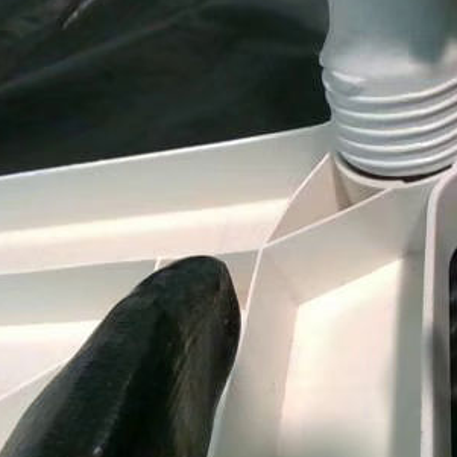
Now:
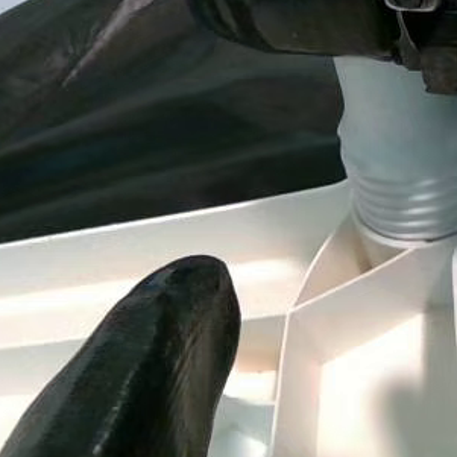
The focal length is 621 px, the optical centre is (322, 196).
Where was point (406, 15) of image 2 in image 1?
moved
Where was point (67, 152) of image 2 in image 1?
[63, 89]
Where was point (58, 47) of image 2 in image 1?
out of view
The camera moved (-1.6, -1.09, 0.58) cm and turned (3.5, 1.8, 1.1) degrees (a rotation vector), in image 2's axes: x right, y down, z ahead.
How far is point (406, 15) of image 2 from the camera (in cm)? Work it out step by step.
In image 1: it moved, so can't triangulate
Depth by eye ~ 11.3 cm
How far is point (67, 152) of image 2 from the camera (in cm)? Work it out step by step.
In image 1: (63, 89)
Lens distortion: small
With the camera's turn undone = (63, 89) rotated by (-3.5, -1.8, -1.1) degrees = (40, 132)
Shift in x = 40 - 67 = -27 px
Pixels from centre = 40 - 322 = -282 px
Depth = (focal length * move right - pixels from centre * move ahead) / shift = (621 * (-1.6) - (-282) * 0.58) / (-27) = (-993.6 - (-163.56)) / (-27) = -830.04 / (-27) = 30.7 cm
